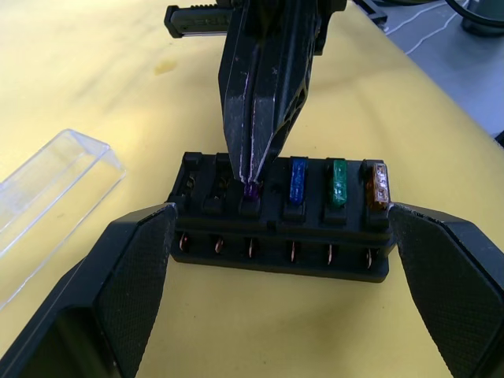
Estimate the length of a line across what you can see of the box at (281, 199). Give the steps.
Physical span: about 5.1 cm
Edges: (278, 272), (283, 158)
Span in pixels = sqrt((283 - 278)^2 + (272 - 158)^2) = 114 px
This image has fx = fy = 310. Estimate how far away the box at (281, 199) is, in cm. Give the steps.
Distance from the camera = focal length * physical span / span in pixels = 310 * 5.1 / 114 = 13.9 cm
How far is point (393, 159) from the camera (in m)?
0.17
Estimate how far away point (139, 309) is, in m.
0.07
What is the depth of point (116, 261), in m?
0.06
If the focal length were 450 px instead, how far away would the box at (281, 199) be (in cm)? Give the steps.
Distance from the camera = focal length * physical span / span in pixels = 450 * 5.1 / 114 = 20.1 cm
